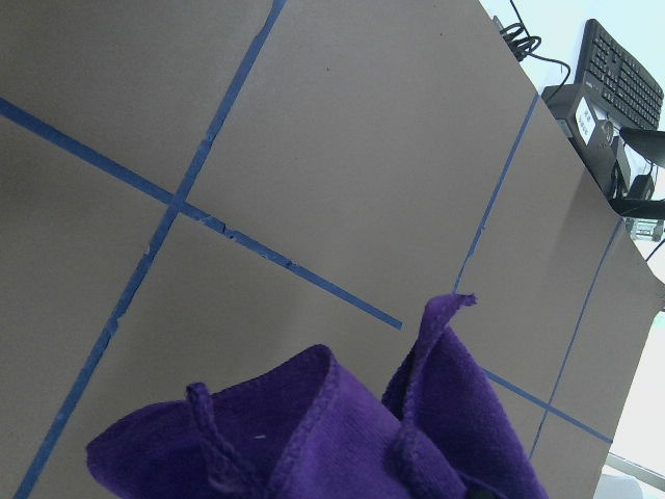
- What's the camera's distance to the spot at column 556, row 103?
- 876 millimetres
- Need to know if the spot at column 236, row 180 is further from the camera than the spot at column 475, row 63. Write 1 for yes and 0 for no.
- 0
- Which is nearer to the camera, would you say: the spot at column 243, row 49 or the spot at column 643, row 216?
- The spot at column 243, row 49
